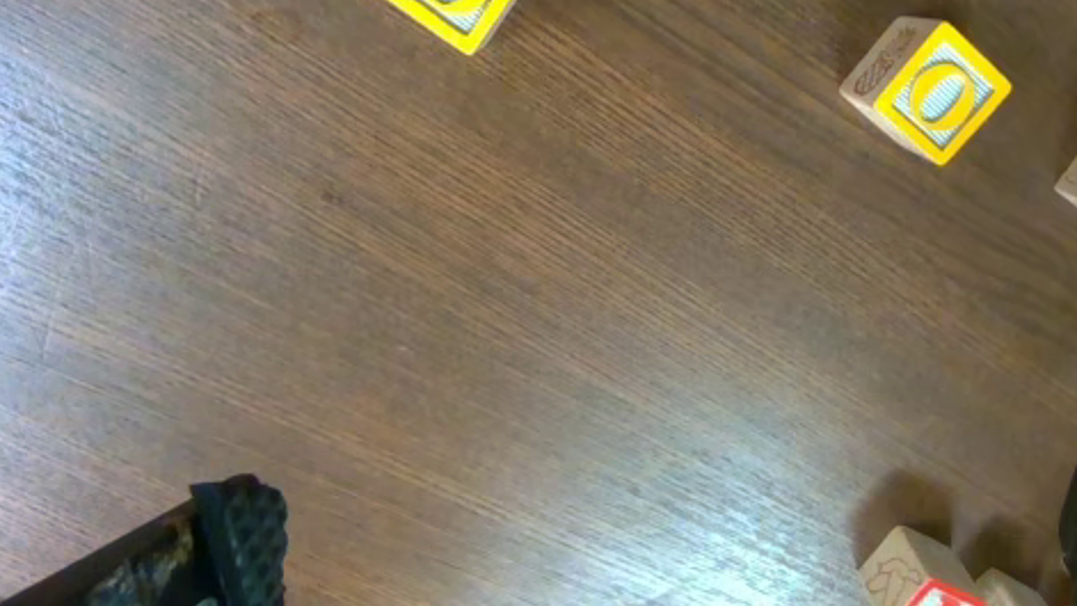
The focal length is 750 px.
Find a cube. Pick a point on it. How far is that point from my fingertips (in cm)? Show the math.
Where the fingertips would meet: pixel (643, 513), depth ~ 9.5 cm
Cube: pixel (927, 88), depth ~ 21.2 cm
Ahead = object depth - fingertip depth = 21.2 - 9.5 = 11.7 cm
Right of the fingertips ~ 8.0 cm
Down from the fingertips ~ -8.0 cm
Distance = sqrt(ahead**2 + right**2 + down**2) = sqrt(11.7**2 + 8.0**2 + (-8.0)**2) = 16.3 cm
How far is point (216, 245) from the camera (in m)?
0.240
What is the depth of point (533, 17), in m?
0.225
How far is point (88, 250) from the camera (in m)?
0.237
